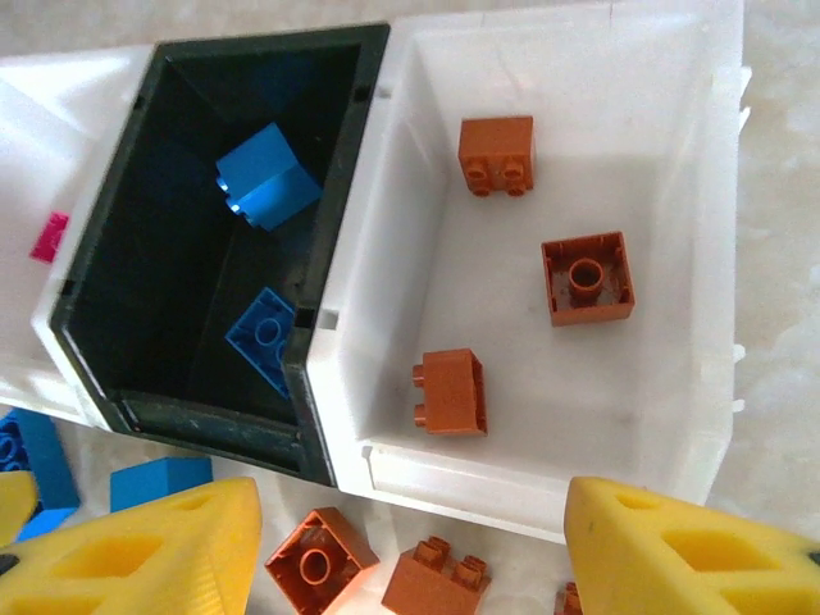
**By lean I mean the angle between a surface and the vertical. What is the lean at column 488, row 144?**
86 degrees.

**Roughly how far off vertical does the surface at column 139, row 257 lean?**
0 degrees.

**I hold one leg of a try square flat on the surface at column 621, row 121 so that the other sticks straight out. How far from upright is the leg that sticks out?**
89 degrees.

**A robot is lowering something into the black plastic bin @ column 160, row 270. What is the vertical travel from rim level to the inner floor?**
76 mm.

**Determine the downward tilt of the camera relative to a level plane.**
65 degrees.

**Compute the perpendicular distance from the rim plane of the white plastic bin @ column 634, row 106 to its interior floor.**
76 mm.

